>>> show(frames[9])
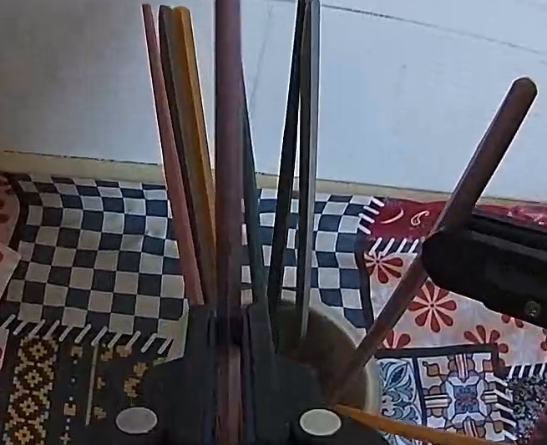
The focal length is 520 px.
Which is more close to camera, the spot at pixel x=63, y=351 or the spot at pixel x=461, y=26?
spot at pixel x=461, y=26
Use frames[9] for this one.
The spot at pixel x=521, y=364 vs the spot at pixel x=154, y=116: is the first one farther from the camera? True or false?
true
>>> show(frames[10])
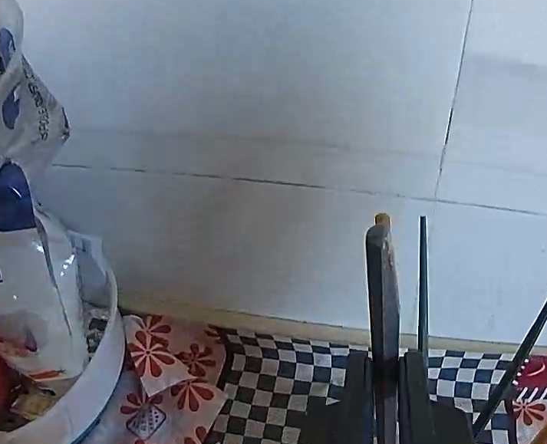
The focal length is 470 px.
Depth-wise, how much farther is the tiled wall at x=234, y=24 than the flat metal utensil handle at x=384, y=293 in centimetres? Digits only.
11.4
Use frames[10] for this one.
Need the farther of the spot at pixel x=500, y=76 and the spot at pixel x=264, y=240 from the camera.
spot at pixel x=264, y=240
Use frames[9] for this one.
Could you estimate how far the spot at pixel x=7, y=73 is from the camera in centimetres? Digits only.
25.3
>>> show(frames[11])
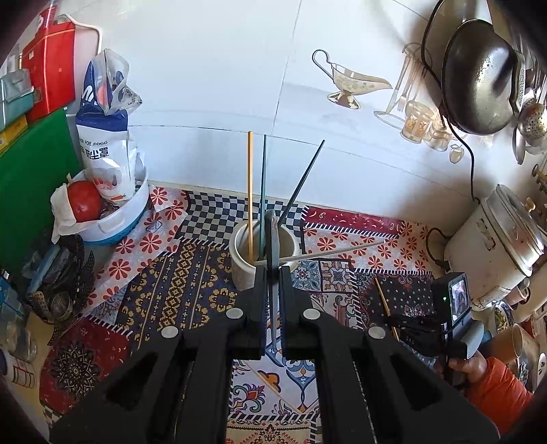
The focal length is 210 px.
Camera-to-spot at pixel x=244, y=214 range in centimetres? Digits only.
41.7
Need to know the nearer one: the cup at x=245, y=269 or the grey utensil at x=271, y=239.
grey utensil
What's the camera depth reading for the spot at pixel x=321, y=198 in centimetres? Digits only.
41.2
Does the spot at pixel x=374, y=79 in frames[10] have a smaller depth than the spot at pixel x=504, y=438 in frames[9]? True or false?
true
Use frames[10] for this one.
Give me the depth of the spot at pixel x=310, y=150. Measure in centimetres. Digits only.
27.3
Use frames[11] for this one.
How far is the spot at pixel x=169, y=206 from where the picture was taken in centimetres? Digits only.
33.3
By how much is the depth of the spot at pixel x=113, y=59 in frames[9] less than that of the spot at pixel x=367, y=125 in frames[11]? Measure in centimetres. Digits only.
4.5
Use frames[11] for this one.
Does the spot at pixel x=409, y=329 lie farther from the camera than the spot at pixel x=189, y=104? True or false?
false
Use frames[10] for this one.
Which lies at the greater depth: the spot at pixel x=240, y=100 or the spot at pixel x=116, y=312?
spot at pixel x=116, y=312
